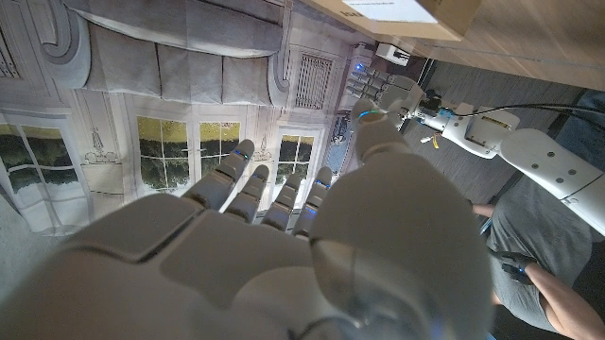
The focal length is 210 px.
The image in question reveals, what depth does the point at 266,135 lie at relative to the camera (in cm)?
90.4

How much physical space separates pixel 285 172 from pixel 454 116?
72.1cm

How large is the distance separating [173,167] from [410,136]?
2201 mm

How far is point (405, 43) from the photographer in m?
0.79

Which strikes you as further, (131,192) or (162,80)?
(131,192)

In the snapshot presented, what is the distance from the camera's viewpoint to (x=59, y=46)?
535 mm

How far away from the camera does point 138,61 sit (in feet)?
2.05

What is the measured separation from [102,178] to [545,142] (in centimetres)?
117.2

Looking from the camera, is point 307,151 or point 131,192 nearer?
point 131,192

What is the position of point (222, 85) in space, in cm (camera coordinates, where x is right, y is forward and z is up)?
(-26.2, 72.5, 28.7)

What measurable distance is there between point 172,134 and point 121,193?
28.4 centimetres

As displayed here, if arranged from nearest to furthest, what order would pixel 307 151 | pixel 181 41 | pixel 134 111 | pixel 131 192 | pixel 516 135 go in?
pixel 516 135
pixel 181 41
pixel 134 111
pixel 131 192
pixel 307 151

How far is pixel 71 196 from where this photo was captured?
2.384ft

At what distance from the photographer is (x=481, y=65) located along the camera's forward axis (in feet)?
2.30

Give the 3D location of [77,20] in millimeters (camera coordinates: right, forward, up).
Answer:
(-559, 529, 361)

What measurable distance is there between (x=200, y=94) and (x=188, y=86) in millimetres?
41

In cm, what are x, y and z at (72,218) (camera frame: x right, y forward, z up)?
(-82.1, 76.1, -14.6)

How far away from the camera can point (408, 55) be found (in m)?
0.94

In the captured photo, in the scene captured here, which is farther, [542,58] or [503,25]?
[542,58]

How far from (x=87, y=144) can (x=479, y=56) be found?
48.24 inches

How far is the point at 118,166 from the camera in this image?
0.74 m

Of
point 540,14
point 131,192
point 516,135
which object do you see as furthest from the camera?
point 131,192

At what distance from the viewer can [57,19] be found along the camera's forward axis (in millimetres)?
512
